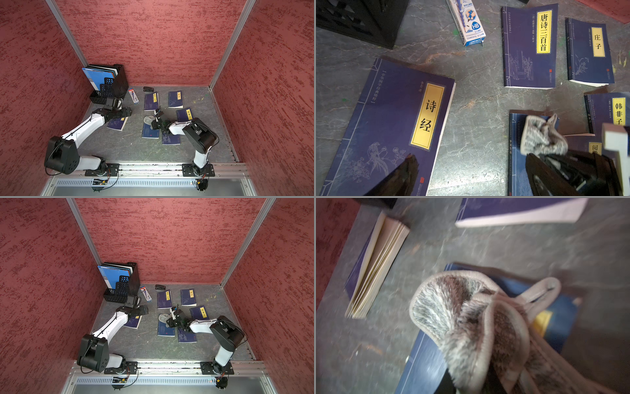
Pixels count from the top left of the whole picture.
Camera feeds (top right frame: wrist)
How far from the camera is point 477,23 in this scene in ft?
0.751

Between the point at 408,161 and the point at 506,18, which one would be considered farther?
the point at 506,18

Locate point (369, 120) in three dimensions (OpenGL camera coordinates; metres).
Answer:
(-0.147, -0.032, -0.159)

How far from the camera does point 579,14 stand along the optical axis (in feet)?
1.220

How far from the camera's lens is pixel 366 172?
0.497 ft

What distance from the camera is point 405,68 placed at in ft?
0.581

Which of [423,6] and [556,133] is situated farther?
[556,133]

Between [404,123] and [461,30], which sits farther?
[461,30]

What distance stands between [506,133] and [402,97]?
0.683 feet

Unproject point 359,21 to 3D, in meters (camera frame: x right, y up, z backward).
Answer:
(-0.148, 0.093, -0.145)

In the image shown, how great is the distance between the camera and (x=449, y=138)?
0.668 ft

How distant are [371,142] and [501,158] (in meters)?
0.226

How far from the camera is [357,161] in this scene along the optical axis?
15.0 cm

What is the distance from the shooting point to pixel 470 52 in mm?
235

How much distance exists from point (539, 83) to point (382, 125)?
31.8cm

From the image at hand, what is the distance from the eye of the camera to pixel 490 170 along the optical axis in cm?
22.2

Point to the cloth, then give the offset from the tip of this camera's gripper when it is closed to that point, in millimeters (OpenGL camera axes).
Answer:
(542,137), offset (143, -27, -129)

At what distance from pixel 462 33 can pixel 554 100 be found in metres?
0.285
